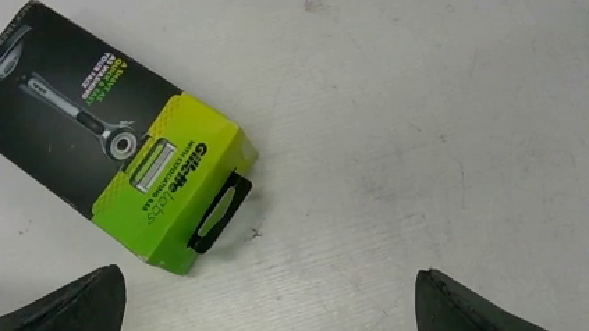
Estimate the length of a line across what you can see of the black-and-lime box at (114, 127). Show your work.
True size: about 9.4 cm
Endpoints: (62, 198), (154, 74)
Apparent size = sqrt((154 - 62)^2 + (198 - 74)^2) = 154 px
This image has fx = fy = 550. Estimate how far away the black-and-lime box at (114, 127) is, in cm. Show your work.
Depth = focal length * true size / apparent size = 550 * 9.4 / 154 = 33.6 cm
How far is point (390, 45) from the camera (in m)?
0.38
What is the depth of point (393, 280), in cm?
34.2
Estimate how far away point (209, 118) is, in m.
0.33
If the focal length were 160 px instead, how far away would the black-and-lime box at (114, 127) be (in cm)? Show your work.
Depth = focal length * true size / apparent size = 160 * 9.4 / 154 = 9.8 cm
